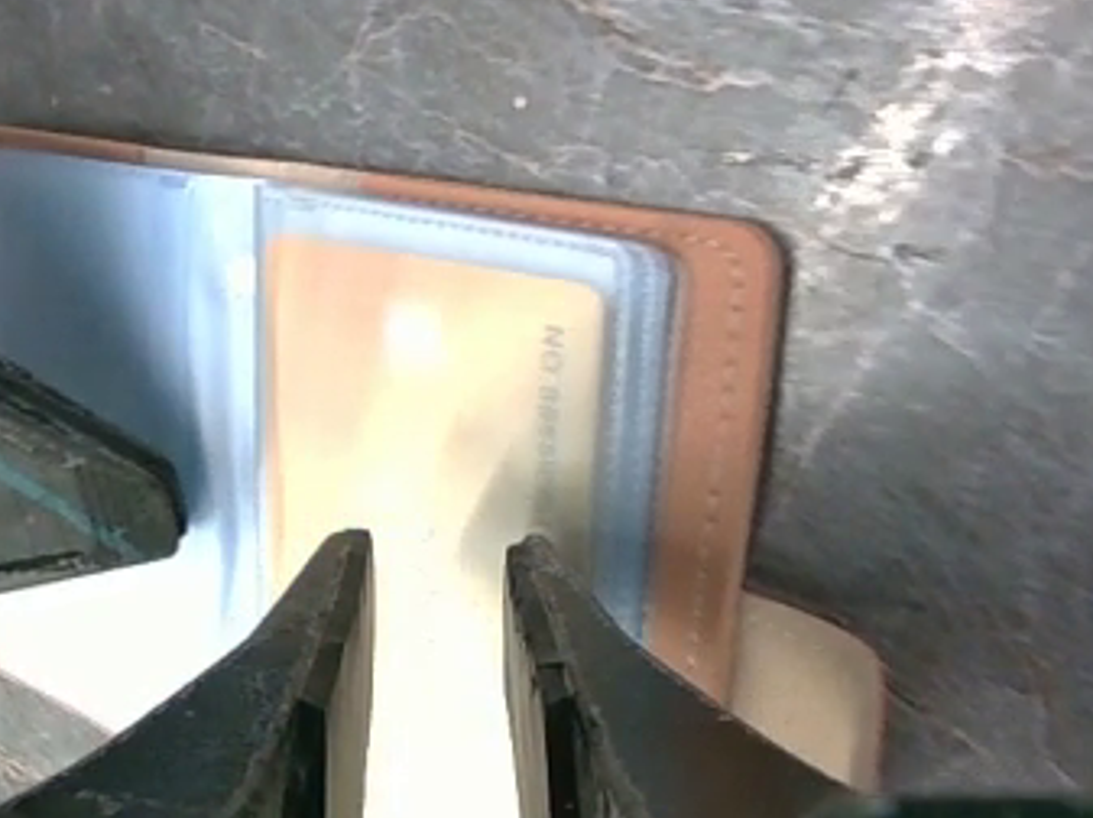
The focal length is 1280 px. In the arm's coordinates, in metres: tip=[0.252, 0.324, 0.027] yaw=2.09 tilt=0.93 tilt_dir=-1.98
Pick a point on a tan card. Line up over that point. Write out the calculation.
Tan card: at (436, 391)
Where the gripper would land: (513, 534)
Gap right in the picture ≈ -0.012 m
Gap up in the picture ≈ 0.017 m
Picture right, in the arm's axes = (cos(yaw), sin(yaw)) = (cos(2.09), sin(2.09)) = (-0.496, 0.868)
Picture up, in the arm's axes = (-sin(yaw), cos(yaw)) = (-0.868, -0.496)
Move = gap right × picture right + gap up × picture up = -0.012 × (-0.496, 0.868) + 0.017 × (-0.868, -0.496) = (-0.009, -0.019) m
New position = tip + move = (0.252, 0.324) + (-0.009, -0.019) = (0.243, 0.305) m
Length of the move = √((-0.009)² + (-0.019)²) = 0.021 m
Lined up before moving (within 0.02 m)? 0.021 ≥ 0.02, so no
